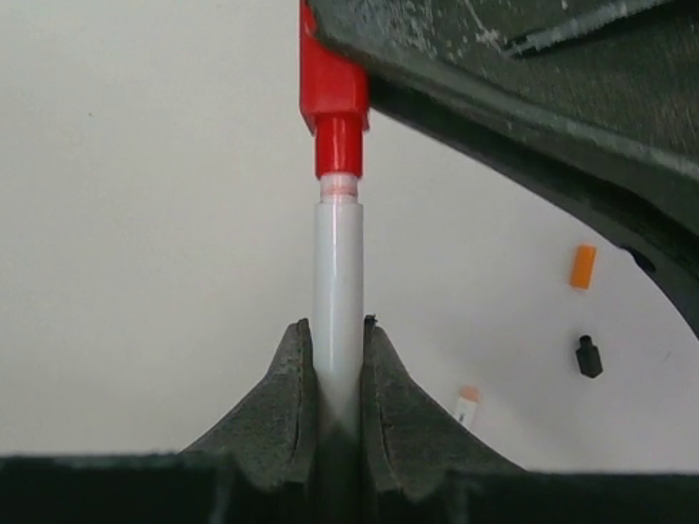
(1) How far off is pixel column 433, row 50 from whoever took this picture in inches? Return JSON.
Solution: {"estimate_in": 4.1}
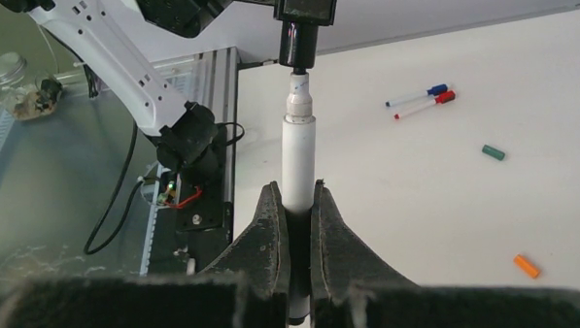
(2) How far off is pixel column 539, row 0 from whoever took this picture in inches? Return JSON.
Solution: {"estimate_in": 31.4}
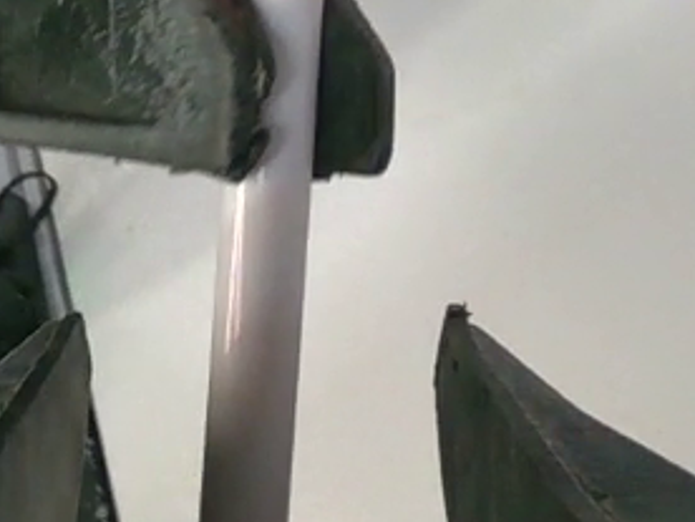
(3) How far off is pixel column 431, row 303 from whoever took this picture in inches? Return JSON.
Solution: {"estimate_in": 19.3}
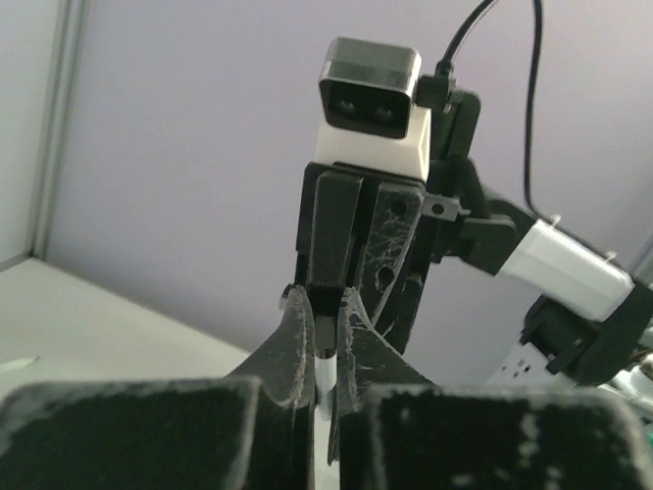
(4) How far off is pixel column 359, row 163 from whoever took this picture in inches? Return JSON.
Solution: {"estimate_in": 8.8}
